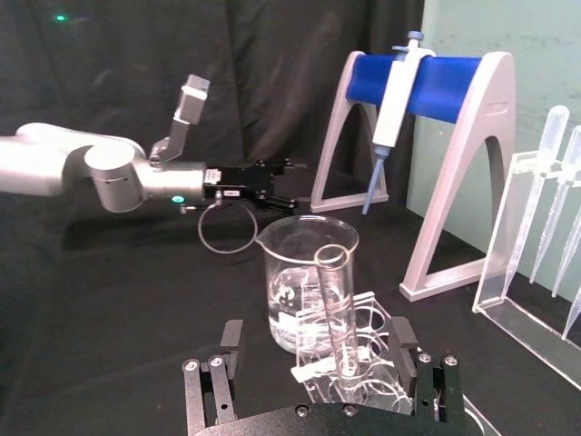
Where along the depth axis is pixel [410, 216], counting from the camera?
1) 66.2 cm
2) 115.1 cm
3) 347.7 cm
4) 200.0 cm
1
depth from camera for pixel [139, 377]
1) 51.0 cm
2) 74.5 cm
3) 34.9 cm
3
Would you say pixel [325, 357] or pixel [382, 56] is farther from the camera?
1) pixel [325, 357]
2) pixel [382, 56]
2
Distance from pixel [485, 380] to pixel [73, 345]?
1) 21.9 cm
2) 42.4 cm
2
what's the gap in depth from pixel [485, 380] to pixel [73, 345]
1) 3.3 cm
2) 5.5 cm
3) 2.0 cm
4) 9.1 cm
2
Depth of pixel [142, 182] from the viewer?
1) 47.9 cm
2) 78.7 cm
1
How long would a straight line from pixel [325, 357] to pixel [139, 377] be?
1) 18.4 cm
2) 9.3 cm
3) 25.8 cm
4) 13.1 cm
1
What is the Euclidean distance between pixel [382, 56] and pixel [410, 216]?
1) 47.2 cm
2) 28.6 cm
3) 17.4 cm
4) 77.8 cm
2
